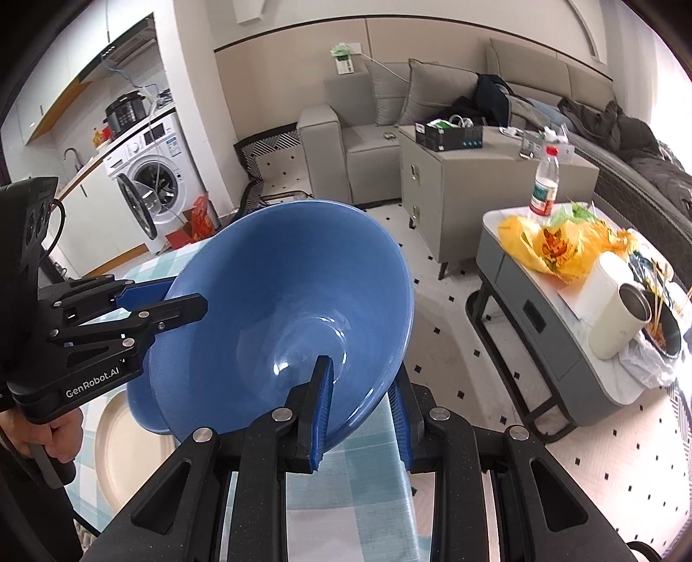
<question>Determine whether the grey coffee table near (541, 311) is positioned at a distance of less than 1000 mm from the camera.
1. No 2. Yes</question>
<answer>2</answer>
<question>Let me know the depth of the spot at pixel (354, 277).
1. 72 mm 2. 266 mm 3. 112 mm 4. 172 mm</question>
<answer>4</answer>
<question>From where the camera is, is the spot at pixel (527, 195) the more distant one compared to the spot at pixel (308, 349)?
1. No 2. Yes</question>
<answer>2</answer>
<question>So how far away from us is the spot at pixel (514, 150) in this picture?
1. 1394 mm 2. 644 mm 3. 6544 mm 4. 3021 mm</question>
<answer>2</answer>
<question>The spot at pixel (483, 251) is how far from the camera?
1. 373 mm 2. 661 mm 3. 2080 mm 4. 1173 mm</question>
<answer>2</answer>
